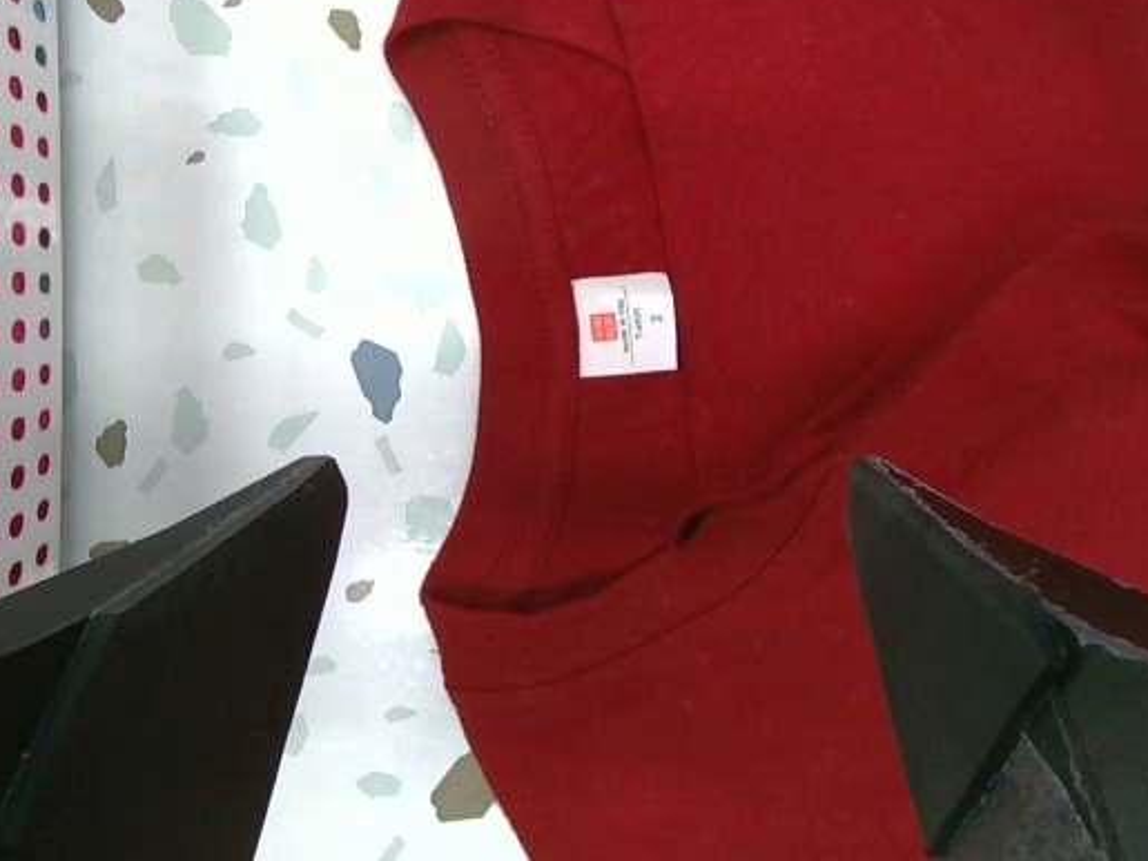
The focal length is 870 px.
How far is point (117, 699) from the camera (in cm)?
8.3
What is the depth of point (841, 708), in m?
0.224
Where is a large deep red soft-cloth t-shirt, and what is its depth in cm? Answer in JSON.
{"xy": [948, 85], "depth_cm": 21.6}
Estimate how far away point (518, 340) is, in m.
0.222
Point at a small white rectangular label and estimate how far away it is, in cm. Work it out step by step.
Position in the image: (627, 313)
Edges: (622, 277), (630, 373)
Span in the image = sqrt((630 - 622)**2 + (373 - 277)**2) = 96 px
Actual span ~ 2.4 cm
Distance from the camera = focal length * actual span / span in the image = 870 * 2.4 / 96 = 21.8 cm
